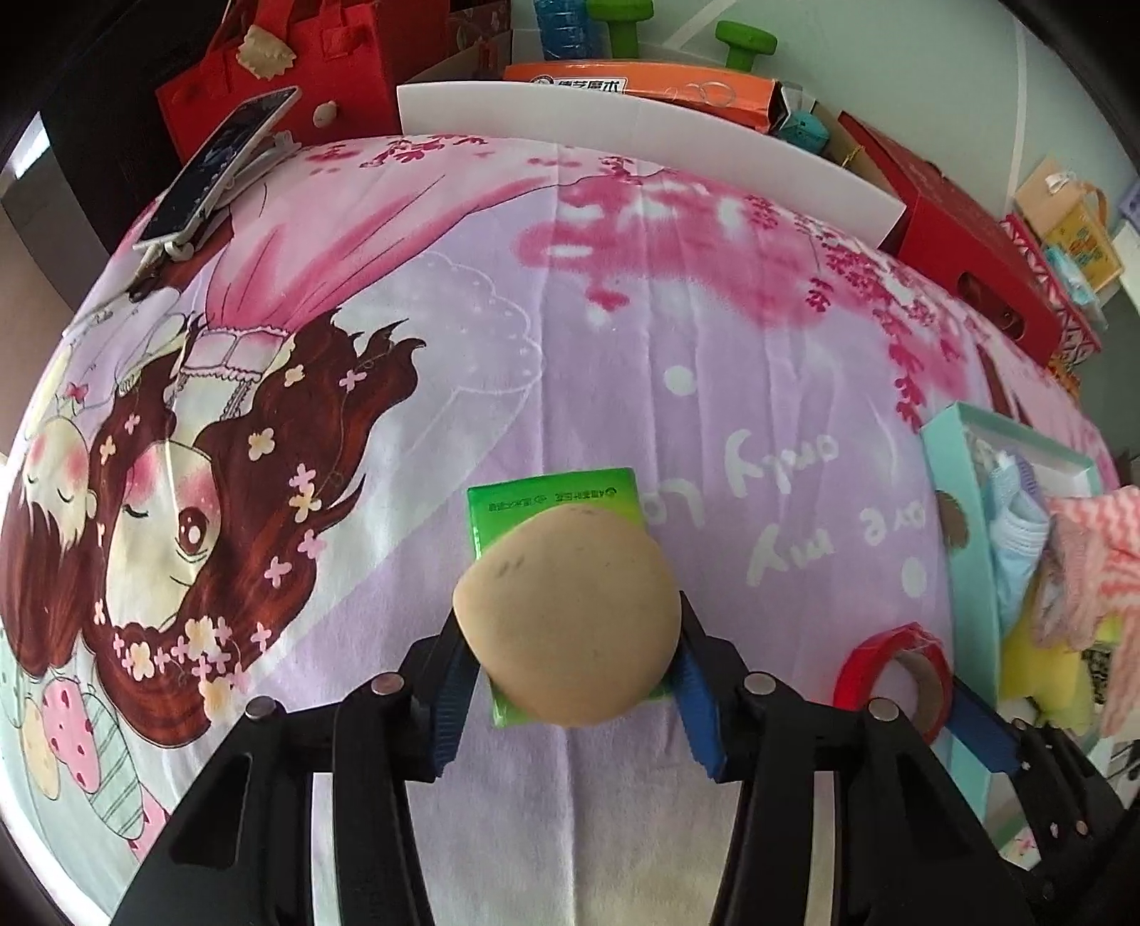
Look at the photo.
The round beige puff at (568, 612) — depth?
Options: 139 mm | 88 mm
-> 88 mm
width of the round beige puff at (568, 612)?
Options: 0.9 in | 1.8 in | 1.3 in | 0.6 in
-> 1.8 in
